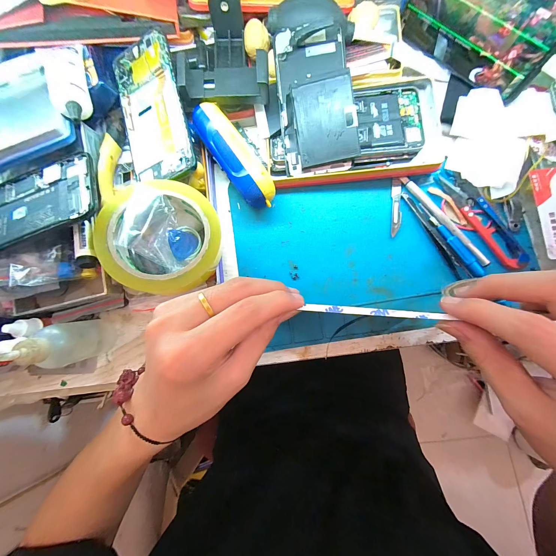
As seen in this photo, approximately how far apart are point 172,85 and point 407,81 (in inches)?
9.77

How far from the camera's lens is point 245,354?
17.1 cm

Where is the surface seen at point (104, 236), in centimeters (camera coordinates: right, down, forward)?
(-14.5, -3.5, 20.4)

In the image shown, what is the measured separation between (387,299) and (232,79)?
10.54 inches

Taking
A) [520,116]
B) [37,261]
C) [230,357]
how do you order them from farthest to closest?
[520,116]
[37,261]
[230,357]

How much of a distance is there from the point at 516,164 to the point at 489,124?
0.05 metres

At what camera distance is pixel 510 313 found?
0.14 meters

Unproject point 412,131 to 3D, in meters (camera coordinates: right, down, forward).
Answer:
(0.138, -0.151, 0.250)

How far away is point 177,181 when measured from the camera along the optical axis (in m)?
0.22

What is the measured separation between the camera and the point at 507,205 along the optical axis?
0.25 metres

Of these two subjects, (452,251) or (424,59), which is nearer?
(452,251)

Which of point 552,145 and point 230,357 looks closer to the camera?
point 230,357

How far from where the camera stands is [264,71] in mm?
226

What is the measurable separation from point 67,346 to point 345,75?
0.35 metres

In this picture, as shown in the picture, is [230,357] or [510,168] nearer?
[230,357]

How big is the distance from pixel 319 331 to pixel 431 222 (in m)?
0.16

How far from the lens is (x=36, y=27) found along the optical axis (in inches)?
9.71

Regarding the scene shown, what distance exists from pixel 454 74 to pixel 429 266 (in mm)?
217

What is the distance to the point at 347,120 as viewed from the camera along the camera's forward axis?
0.24 m

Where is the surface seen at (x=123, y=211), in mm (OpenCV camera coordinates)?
(-134, -57, 211)

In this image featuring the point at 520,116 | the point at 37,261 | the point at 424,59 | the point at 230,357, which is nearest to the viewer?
the point at 230,357

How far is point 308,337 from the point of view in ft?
0.81

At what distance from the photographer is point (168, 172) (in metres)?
0.23
